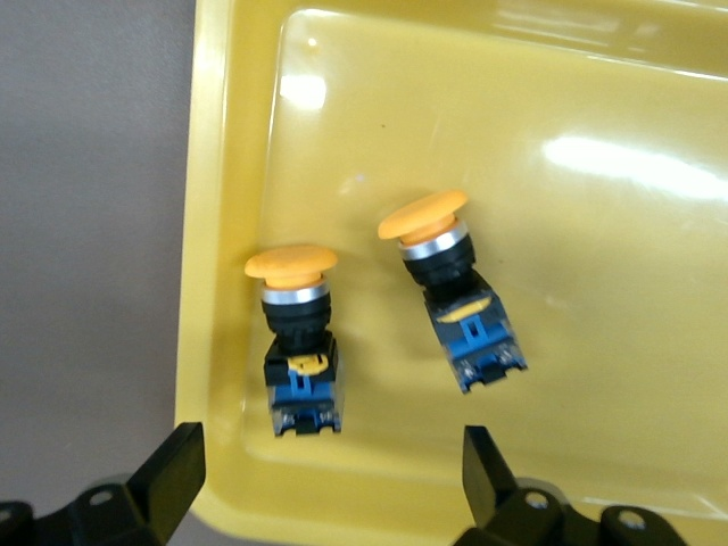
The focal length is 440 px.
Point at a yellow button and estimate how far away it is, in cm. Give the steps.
Position in the image: (425, 218)
Edge pixels: (379, 237), (463, 204)
Span in pixels = √((463 - 379)² + (237 - 204)²) = 90 px
Actual span ≈ 3.5 cm
Depth = focal length · actual span / span in pixels = 440 · 3.5 / 90 = 17.1 cm
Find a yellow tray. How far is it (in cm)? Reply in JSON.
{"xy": [575, 114], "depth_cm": 18.8}
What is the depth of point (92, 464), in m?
0.236
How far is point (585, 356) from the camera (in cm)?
21.7
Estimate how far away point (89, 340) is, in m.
0.219
